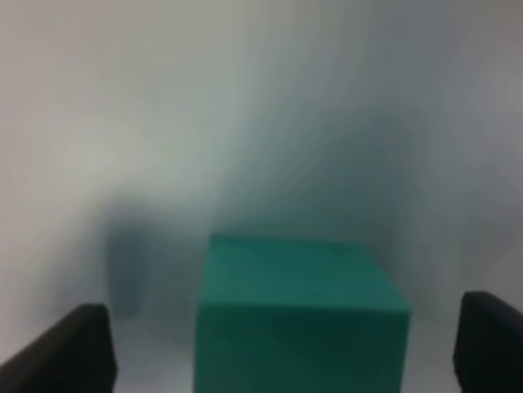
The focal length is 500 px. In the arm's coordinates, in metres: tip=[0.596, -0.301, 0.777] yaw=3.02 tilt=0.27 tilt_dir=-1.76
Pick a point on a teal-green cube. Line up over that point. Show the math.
Teal-green cube: at (300, 315)
Spot straight below the gripper: (273, 321)
Error right in the picture ≈ 0.003 m
Error up in the picture ≈ 0.008 m
Picture right, in the arm's axes = (cos(yaw), sin(yaw)) = (cos(3.02), sin(3.02)) = (-0.993, 0.121)
Picture up, in the arm's axes = (-sin(yaw), cos(yaw)) = (-0.121, -0.993)
Move = error right · picture right + error up · picture up = 0.003 · (-0.993, 0.121) + 0.008 · (-0.121, -0.993) = (-0.004, -0.008) m
New position = tip + move = (0.596, -0.301) + (-0.004, -0.008) = (0.592, -0.309) m
Length of the move = √((-0.004)² + (-0.008)²) = 0.009 m
Lined up before moving (within 0.02 m)? 0.009 < 0.02, so yes
